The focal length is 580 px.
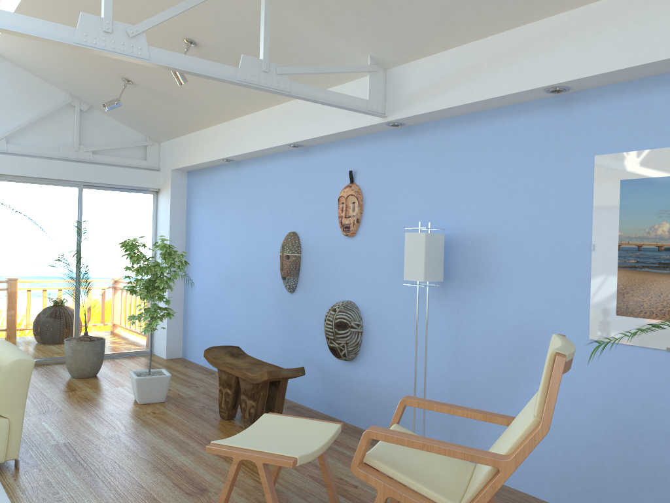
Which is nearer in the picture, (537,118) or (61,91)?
(537,118)

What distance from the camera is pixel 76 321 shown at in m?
6.46

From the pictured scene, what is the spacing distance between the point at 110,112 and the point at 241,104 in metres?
2.16

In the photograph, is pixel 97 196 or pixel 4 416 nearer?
pixel 4 416

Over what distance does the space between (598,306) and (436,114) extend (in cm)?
152

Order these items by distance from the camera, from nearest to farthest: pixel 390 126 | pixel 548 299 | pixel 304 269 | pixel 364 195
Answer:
pixel 548 299 → pixel 390 126 → pixel 364 195 → pixel 304 269

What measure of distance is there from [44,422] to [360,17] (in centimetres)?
359

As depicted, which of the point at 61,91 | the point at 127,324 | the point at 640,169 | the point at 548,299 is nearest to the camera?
the point at 640,169

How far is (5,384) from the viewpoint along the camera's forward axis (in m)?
3.30

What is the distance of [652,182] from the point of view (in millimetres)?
2742

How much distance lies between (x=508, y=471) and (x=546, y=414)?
259 mm

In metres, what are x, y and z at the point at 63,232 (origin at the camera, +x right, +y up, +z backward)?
(-2.98, 0.20, -6.37)

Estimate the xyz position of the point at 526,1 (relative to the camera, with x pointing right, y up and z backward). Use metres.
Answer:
(0.96, 1.26, -2.92)

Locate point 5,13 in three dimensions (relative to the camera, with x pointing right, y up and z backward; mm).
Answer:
(-1424, 1028, -2508)

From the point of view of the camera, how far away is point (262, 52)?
3.31 m

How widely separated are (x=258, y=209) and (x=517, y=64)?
306 cm

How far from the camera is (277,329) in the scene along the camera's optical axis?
5260mm

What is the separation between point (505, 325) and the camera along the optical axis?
3.37 meters

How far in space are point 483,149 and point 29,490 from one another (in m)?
3.19

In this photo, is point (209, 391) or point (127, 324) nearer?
point (209, 391)

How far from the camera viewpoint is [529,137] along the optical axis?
10.7ft

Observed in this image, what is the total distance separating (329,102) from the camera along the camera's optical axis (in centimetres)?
361

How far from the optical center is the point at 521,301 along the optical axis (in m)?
3.29
